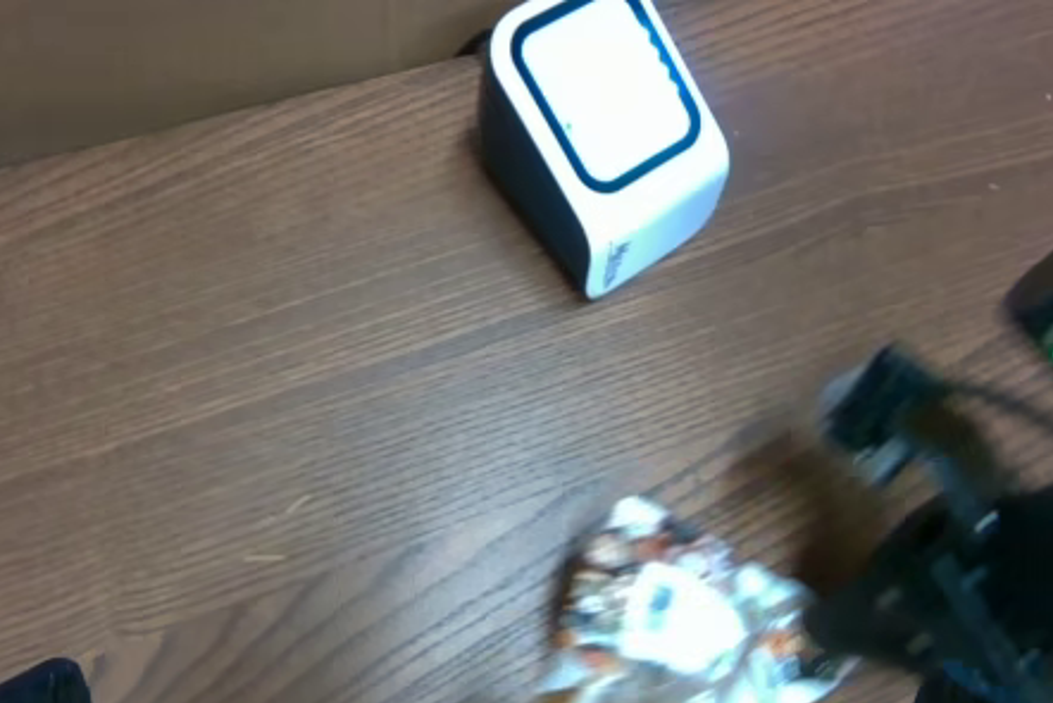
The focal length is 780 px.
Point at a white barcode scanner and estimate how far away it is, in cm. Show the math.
Location: (606, 153)
Edges: (503, 188), (687, 69)
Size in the image = √((687 − 503)² + (188 − 69)²) = 219 px
Real size ≈ 10.5 cm
Depth = focal length × real size ÷ size in the image = 780 × 10.5 ÷ 219 = 37.4 cm
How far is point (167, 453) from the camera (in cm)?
36.5
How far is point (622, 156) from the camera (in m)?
0.354
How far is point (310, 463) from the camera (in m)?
0.370
